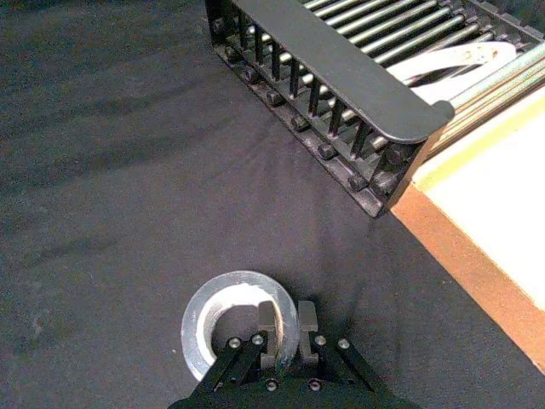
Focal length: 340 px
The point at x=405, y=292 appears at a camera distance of 19.8 cm.
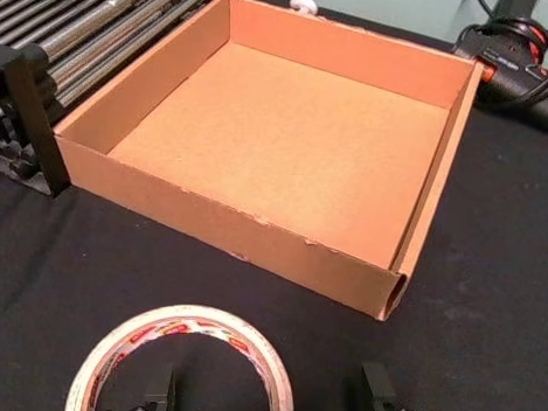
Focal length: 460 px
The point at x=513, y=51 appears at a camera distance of 33.7 cm.
